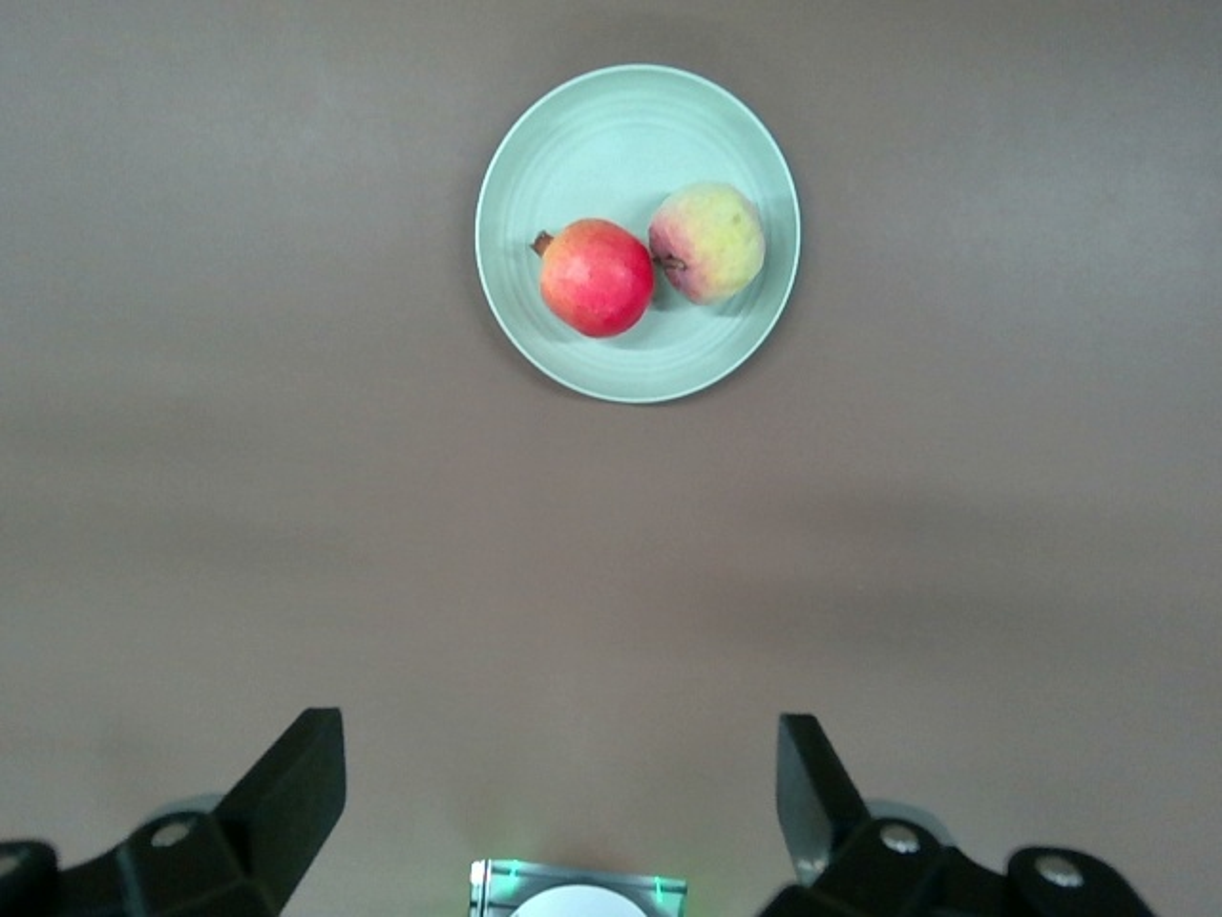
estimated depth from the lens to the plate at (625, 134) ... 51.6 centimetres
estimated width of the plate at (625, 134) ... 22.5 centimetres
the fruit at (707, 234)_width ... 7.1 centimetres
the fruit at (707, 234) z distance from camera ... 46.5 centimetres
